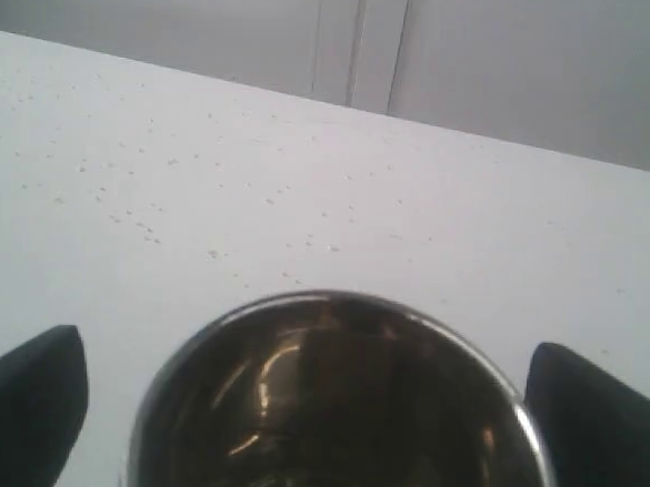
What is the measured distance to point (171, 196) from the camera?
0.275 metres

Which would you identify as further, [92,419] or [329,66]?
[329,66]

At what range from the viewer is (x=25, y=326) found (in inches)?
7.93

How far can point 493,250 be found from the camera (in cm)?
26.5

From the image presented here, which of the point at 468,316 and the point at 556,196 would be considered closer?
the point at 468,316

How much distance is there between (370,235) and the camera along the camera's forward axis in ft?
0.870

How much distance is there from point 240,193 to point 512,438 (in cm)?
22.5

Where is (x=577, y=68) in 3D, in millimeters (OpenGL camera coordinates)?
(326, 227, -716)

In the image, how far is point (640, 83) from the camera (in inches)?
27.78

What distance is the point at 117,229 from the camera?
250 mm

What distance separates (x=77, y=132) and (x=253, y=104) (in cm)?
11.3

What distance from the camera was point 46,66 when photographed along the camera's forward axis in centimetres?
38.5

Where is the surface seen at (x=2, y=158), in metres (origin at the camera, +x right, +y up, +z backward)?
(-0.170, 0.045, -0.286)

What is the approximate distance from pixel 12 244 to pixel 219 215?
0.294 feet

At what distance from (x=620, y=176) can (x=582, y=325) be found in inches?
5.62

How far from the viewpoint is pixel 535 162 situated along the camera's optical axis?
1.104 ft

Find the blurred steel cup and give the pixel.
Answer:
(326, 408)

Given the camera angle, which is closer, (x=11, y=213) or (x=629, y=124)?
(x=11, y=213)
